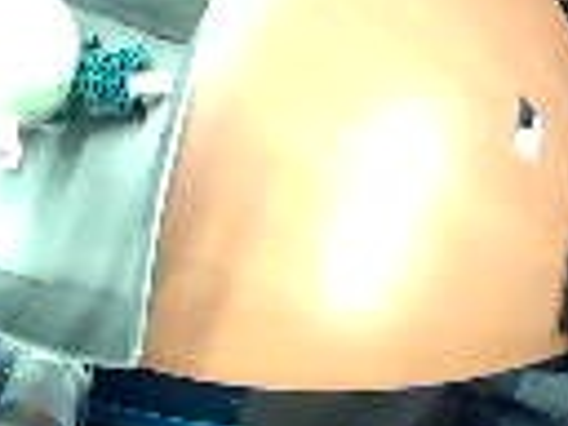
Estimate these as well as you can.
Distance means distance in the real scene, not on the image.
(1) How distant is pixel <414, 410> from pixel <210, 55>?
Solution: about 204.8 cm
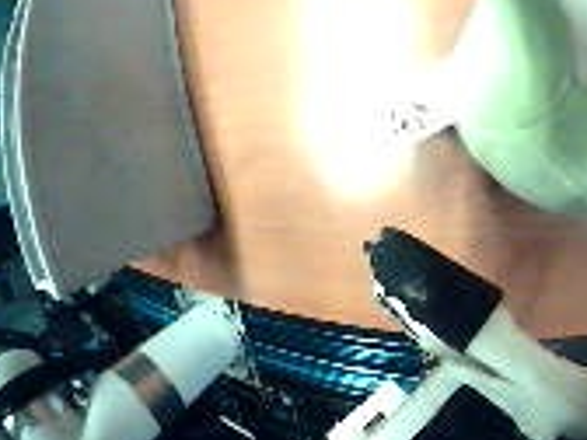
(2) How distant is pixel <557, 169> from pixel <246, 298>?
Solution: about 29.1 cm
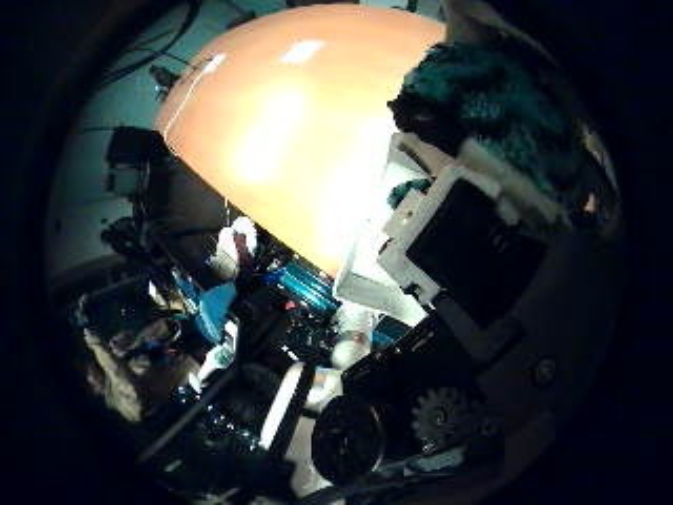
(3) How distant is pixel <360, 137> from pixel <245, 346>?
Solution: about 104.1 cm
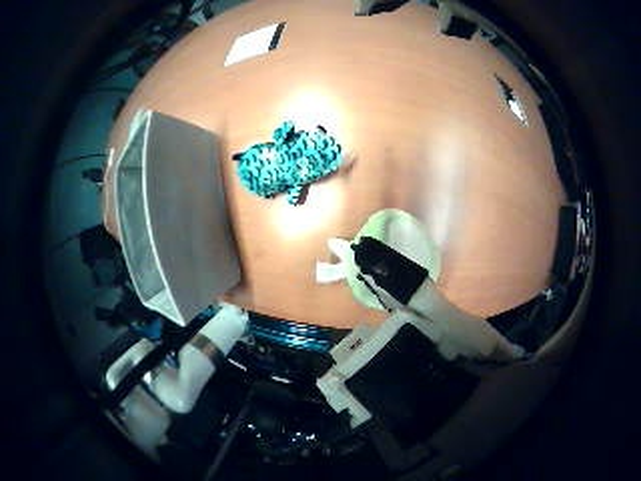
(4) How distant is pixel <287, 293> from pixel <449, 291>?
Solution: about 35.1 cm
